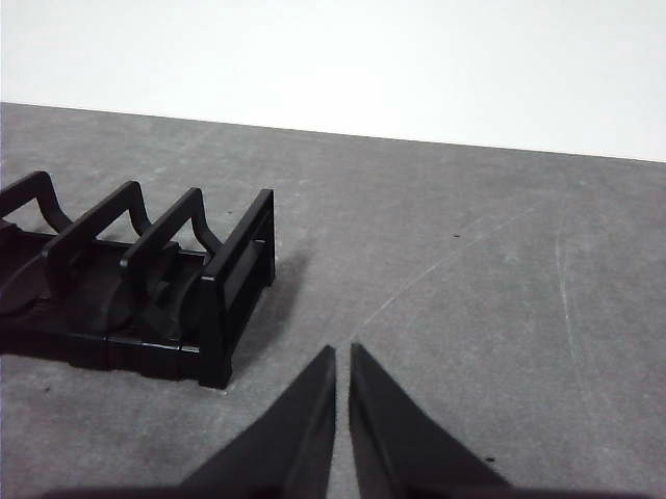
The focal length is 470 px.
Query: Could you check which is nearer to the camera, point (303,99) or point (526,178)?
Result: point (526,178)
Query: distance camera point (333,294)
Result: 0.367 metres
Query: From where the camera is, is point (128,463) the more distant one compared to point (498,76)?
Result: no
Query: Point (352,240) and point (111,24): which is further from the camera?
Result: point (111,24)
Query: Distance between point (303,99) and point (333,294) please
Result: 0.436 metres
